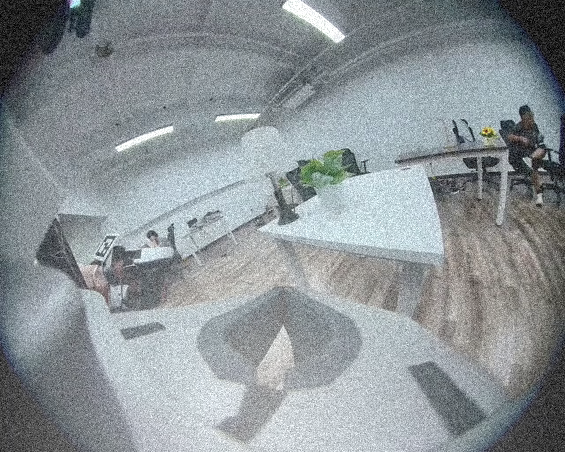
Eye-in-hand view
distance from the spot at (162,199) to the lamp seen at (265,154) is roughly 4.4 m
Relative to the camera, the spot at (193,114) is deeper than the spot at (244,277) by 0.6 m.
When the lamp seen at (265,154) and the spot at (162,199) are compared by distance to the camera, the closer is the lamp seen at (265,154).
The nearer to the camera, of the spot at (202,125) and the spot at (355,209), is the spot at (355,209).
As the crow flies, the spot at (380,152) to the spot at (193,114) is 4.4 m.
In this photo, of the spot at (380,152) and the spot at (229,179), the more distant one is the spot at (229,179).
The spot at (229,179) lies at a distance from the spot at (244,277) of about 3.6 m.
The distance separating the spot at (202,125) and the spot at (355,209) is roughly 4.4 m.
